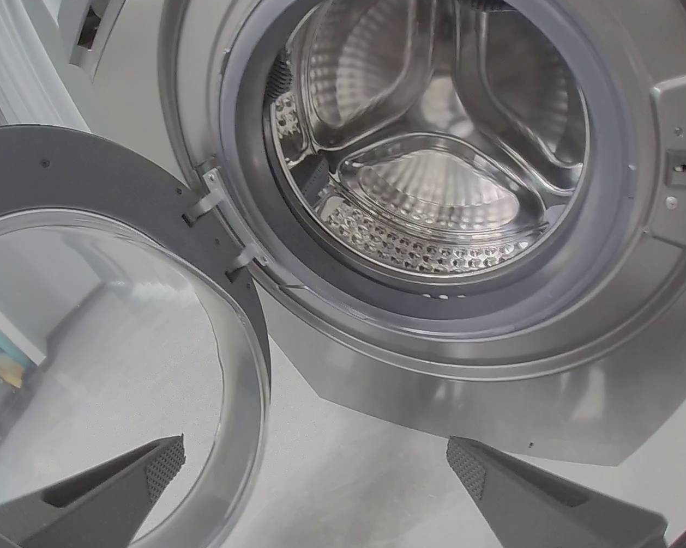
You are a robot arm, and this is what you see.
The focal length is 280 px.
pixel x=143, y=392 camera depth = 90.4 cm
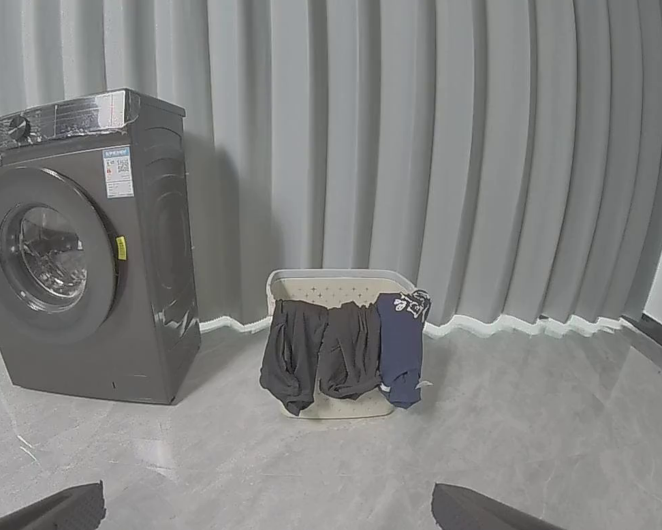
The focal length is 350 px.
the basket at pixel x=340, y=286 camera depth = 106.4 cm
